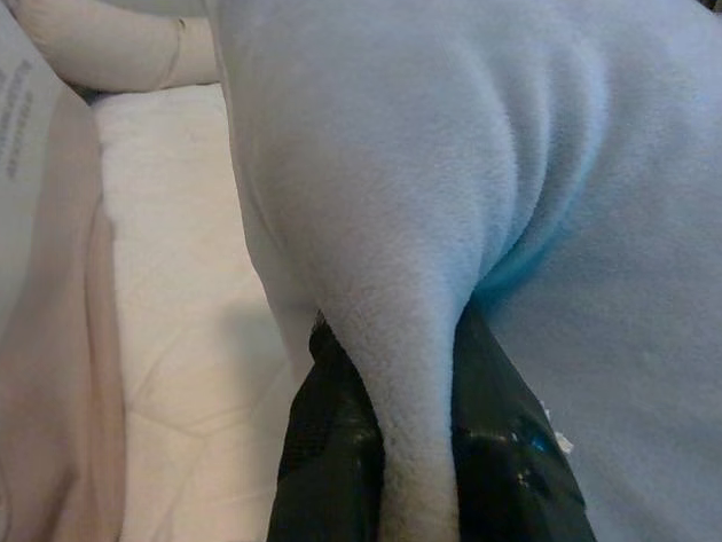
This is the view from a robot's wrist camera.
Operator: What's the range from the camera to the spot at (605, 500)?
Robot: About 0.078 meters
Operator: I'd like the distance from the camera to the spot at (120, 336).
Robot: About 0.443 meters
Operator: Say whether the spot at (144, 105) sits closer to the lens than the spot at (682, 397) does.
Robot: No
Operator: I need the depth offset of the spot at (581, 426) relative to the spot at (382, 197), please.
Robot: About 0.020 meters
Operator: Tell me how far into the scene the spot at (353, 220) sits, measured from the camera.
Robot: About 0.066 meters
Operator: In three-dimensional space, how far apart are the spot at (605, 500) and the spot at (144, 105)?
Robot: About 1.012 meters
